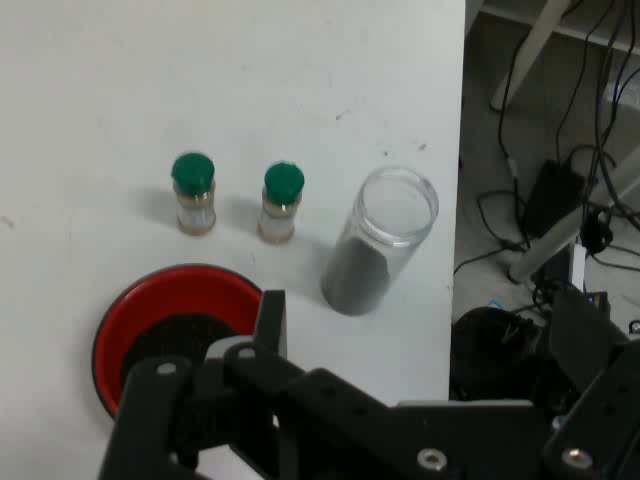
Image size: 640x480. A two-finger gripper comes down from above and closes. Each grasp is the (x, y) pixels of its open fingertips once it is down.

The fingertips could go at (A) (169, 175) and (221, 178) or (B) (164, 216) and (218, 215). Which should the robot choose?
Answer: A

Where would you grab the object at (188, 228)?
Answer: [[161, 188], [225, 184]]

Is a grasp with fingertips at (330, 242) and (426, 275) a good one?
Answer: No

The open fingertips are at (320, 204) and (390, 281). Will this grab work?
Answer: No

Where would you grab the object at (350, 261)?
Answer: [[343, 196], [436, 244]]

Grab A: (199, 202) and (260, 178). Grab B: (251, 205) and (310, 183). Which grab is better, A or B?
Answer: B

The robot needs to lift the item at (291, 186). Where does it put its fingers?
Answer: [[251, 189], [311, 200]]

